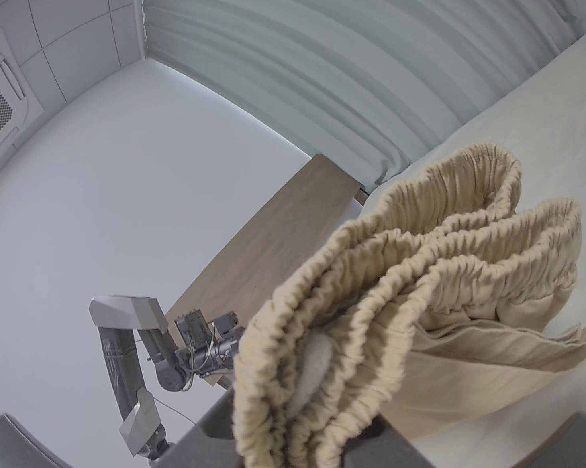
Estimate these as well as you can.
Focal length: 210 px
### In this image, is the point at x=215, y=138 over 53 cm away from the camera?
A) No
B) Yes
B

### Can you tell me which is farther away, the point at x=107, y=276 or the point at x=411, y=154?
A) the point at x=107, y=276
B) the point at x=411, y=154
B

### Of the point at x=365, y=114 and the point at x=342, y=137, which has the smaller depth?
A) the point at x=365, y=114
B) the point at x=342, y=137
A

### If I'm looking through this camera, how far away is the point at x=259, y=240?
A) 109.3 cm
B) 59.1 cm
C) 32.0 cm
A

